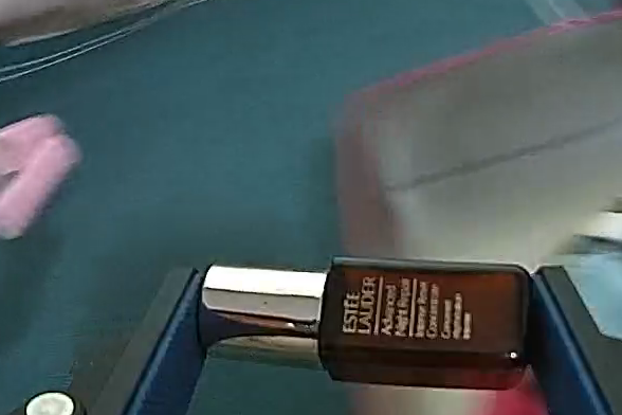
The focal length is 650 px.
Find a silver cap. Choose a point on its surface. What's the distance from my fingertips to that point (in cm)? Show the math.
Where the fingertips would meet: pixel (371, 292), depth ≈ 12.9 cm
Silver cap: pixel (263, 311), depth ≈ 10.8 cm
Ahead = object depth − fingertip depth = 10.8 − 12.9 = -2.1 cm
Right of the fingertips ≈ -1.9 cm
Down from the fingertips ≈ -0.2 cm
Total distance = √(ahead² + right² + down²) = √((-2.1)² + (-1.9)² + (-0.2)²) = 2.8 cm
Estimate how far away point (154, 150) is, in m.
0.387
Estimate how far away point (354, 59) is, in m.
0.400
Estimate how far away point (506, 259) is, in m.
0.247
